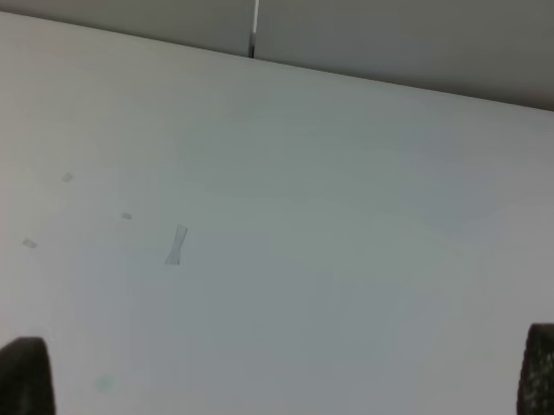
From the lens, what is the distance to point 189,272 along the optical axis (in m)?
0.407

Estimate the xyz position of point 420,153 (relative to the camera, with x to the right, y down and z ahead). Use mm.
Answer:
(128, -48, 549)

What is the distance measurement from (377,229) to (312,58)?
0.242 m

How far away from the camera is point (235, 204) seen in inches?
18.23

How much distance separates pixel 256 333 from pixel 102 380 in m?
0.095

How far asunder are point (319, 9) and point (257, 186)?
0.213 metres

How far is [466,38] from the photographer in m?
0.603

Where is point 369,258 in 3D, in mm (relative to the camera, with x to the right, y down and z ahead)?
(67, 37, 441)

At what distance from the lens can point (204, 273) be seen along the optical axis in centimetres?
40.8

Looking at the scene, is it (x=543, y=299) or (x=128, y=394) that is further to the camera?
(x=543, y=299)

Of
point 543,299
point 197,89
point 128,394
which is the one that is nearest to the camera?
point 128,394

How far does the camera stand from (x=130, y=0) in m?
0.605

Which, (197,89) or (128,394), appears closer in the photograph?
(128,394)

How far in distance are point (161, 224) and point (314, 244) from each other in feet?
0.367

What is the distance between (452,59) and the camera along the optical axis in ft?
2.041

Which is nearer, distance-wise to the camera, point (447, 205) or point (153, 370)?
point (153, 370)

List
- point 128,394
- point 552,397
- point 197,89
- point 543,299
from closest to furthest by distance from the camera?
point 552,397
point 128,394
point 543,299
point 197,89

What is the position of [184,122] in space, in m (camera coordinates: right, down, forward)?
(-0.080, -0.073, 0.525)

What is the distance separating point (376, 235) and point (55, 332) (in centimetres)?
23.7

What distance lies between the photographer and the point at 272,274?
1.362 ft

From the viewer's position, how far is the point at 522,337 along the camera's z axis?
410 millimetres

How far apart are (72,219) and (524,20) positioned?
44.6cm

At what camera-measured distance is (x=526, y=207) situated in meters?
0.515
